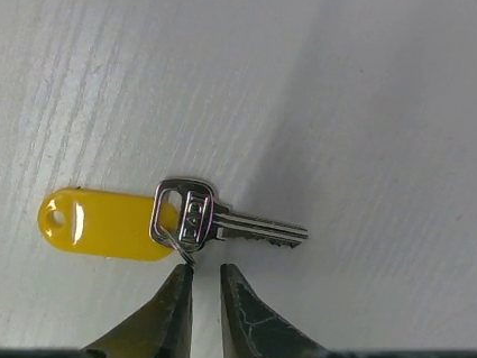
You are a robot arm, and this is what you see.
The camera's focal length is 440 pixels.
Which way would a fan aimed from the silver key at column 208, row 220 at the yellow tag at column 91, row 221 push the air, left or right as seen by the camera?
left
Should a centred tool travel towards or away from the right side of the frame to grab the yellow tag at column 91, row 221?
away from
